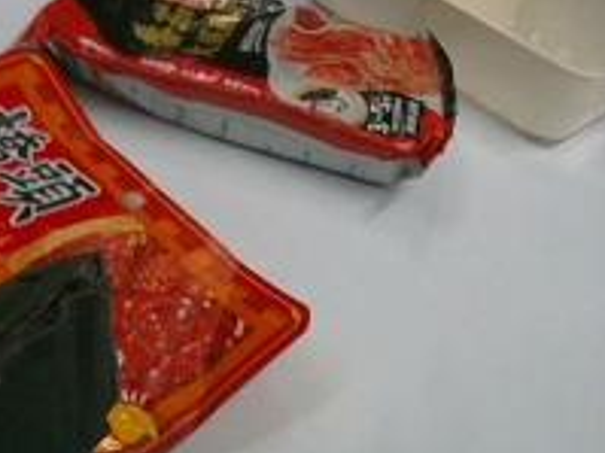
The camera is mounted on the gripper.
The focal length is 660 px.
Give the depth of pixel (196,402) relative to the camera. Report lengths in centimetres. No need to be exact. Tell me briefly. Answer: The camera is separated from pixel (196,402) by 19 cm.
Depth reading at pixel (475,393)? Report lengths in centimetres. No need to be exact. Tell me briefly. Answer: Pixel (475,393) has a depth from the camera of 23 cm.
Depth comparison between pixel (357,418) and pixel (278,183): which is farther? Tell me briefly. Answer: Between pixel (357,418) and pixel (278,183), the greater distance from the camera belongs to pixel (278,183).
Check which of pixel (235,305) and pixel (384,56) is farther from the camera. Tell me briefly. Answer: Of pixel (235,305) and pixel (384,56), the one sitting further away is pixel (384,56).
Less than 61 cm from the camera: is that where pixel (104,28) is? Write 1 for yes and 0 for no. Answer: 1
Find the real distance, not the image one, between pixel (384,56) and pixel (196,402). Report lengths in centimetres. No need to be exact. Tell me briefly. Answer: The real-world distance between pixel (384,56) and pixel (196,402) is approximately 22 cm.
